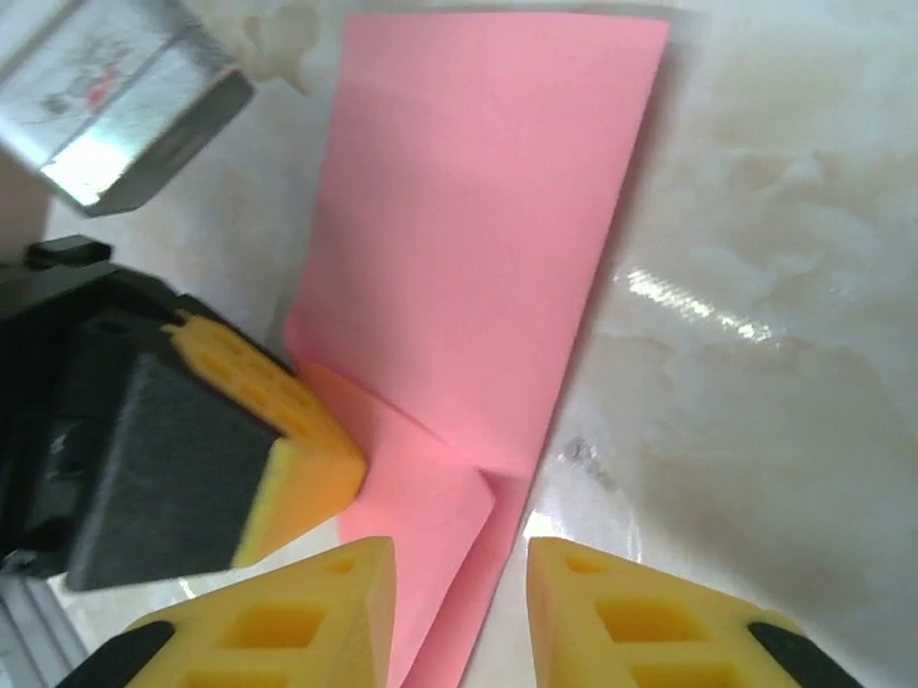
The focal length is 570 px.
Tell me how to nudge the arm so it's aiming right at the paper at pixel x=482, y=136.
0.005 m to the right, 0.059 m up
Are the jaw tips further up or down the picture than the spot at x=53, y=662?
up
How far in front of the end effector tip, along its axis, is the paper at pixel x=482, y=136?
0.078 m
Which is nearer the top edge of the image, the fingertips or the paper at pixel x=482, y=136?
the paper at pixel x=482, y=136
